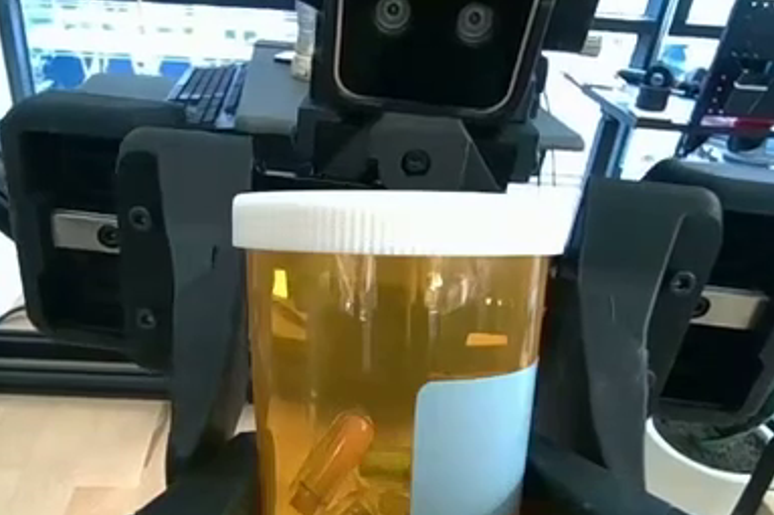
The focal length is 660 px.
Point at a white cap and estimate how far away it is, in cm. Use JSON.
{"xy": [350, 223], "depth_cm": 7.6}
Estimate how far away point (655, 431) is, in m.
0.468
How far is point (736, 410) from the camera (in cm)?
13.7
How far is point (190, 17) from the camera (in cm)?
323.4
